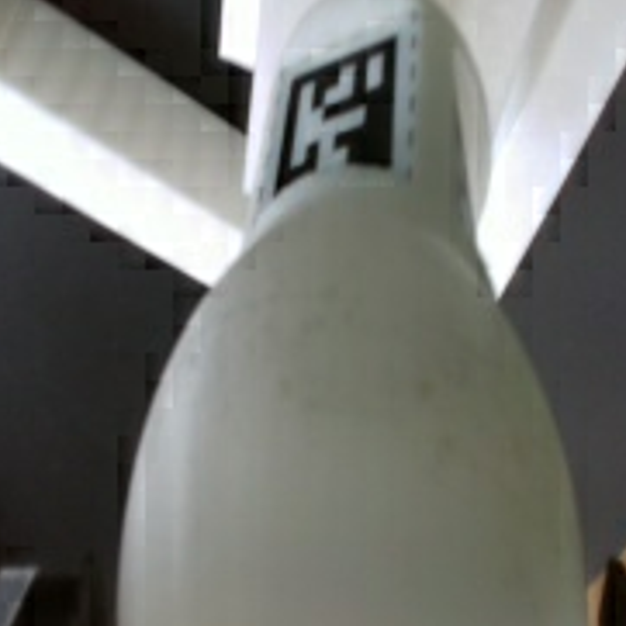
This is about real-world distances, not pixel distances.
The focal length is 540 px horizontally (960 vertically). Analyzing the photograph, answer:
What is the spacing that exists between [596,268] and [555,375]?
0.038 m

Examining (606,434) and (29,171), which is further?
(606,434)

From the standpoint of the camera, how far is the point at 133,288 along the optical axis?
0.249 meters

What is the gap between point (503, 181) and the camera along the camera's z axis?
17.1cm

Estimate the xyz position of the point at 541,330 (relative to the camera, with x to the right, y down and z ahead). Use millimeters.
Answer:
(100, 4, 239)

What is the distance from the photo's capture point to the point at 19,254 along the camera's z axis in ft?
0.808

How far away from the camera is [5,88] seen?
0.173 metres

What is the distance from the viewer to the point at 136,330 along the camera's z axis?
26.0 centimetres

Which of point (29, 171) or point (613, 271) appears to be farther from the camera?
point (613, 271)

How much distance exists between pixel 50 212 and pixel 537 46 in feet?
0.634

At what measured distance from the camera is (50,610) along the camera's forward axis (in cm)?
9.2

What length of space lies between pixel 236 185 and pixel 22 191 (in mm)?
101

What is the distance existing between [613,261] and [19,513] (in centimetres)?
33.3

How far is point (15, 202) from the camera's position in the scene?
23.4 cm

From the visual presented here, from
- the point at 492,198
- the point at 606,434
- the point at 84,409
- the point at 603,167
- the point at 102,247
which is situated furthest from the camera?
the point at 84,409

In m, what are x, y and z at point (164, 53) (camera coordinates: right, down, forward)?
(-0.054, -0.053, 0.199)

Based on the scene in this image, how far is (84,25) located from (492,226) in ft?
0.484

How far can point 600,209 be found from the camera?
0.210m

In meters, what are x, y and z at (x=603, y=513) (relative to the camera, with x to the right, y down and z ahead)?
(0.154, 0.060, 0.289)

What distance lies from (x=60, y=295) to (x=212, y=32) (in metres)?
0.114

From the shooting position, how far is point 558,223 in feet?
0.704

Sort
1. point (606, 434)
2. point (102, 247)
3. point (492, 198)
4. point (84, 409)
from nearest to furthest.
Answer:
point (492, 198) < point (102, 247) < point (606, 434) < point (84, 409)

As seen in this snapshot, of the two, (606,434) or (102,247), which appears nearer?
(102,247)
